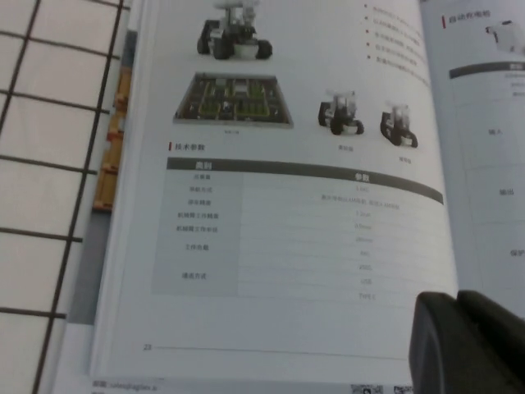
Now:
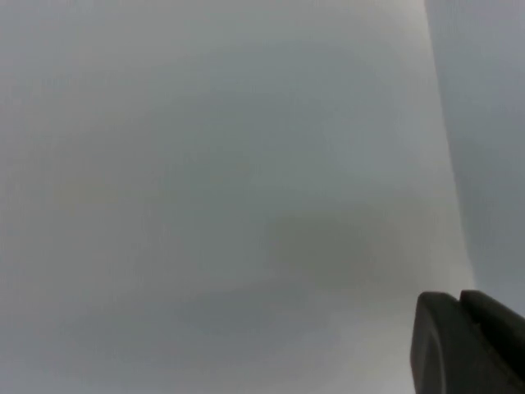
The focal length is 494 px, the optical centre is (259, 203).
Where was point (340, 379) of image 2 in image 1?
[391, 319]
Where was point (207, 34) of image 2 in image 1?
[314, 78]
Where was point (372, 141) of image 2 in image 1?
[415, 176]
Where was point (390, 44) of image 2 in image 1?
[427, 112]
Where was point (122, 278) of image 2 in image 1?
[261, 238]
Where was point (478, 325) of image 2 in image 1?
on the gripper
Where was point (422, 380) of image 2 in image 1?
on the gripper
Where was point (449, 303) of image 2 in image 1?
on the gripper
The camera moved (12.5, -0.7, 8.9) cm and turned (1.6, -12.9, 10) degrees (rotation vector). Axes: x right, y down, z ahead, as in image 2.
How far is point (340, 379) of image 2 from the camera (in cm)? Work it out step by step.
In image 1: (391, 319)
Lens distortion: small
Without the rotation = (391, 319) rotated by (-1.6, 12.9, -10) degrees = (543, 308)
Disparity in x = 543 - 340 = 203 px
Pixels from centre = 543 - 259 = 284 px
Depth = (focal length * move right - pixels from centre * move ahead) / disparity = (494 * 12.5 - 284 * 8.9) / 203 = (6175 - 2527.6) / 203 = 3647.4 / 203 = 18.0 cm
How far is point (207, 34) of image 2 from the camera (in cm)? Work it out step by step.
In image 1: (314, 78)
Lens distortion: small
Without the rotation = (314, 78) rotated by (-1.6, 12.9, -10) degrees = (407, 69)
Disparity in x = 407 - 207 = 200 px
Pixels from centre = 407 - 259 = 148 px
Depth = (focal length * move right - pixels from centre * move ahead) / disparity = (494 * 12.5 - 148 * 8.9) / 200 = (6175 - 1317.2) / 200 = 4857.8 / 200 = 24.3 cm
